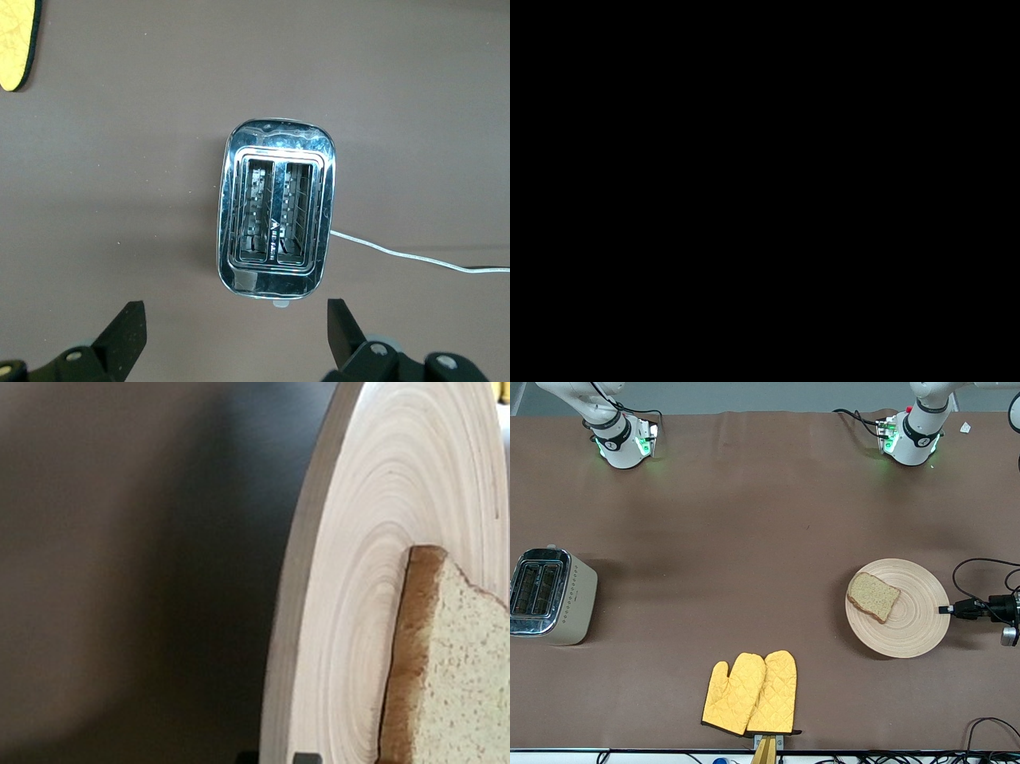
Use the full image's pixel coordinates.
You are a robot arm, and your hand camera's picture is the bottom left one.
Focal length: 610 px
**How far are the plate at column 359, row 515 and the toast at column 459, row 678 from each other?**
approximately 10.5 centimeters

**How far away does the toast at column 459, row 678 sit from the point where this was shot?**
approximately 28.4 centimeters

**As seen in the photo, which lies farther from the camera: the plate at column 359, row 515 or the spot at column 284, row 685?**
the plate at column 359, row 515

